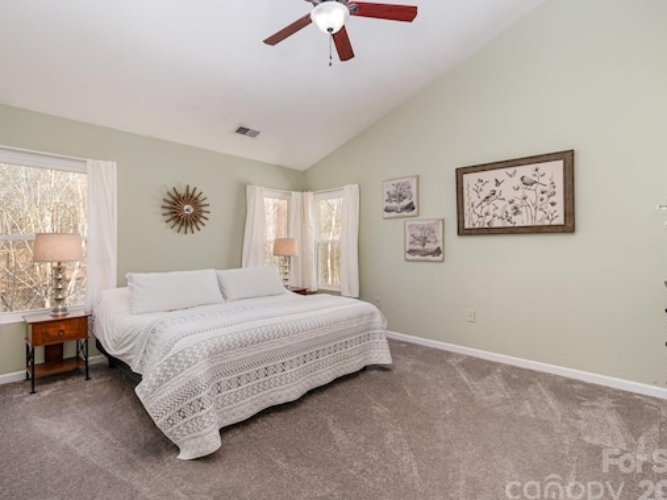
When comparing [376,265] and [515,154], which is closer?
[515,154]

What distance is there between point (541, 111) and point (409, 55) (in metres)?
1.35

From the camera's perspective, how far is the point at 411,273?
14.2 ft

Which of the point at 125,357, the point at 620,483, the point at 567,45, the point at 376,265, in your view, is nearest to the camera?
the point at 620,483

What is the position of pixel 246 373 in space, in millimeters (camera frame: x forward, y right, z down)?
(2382, -592, 831)

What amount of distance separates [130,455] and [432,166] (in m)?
3.78

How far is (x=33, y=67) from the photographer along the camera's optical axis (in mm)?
2649

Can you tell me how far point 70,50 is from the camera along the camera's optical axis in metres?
2.59

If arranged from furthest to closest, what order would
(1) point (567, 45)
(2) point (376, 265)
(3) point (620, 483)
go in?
(2) point (376, 265) > (1) point (567, 45) > (3) point (620, 483)

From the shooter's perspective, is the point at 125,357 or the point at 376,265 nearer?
the point at 125,357

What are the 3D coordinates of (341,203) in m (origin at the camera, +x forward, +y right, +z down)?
(5.17, 0.10, -0.68)

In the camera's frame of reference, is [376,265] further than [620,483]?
Yes

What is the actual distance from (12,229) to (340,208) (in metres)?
3.70

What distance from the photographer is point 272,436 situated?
7.33ft

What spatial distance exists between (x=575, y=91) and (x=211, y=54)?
3191mm

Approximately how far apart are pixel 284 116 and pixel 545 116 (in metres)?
2.64

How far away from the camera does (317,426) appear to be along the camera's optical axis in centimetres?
235

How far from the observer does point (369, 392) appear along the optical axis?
2.89 meters

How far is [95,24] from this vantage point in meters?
2.43

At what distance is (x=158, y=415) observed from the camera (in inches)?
80.9

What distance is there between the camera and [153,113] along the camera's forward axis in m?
3.50

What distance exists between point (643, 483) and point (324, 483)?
63.4 inches

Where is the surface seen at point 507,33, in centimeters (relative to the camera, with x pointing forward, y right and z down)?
(356, 170, -213)
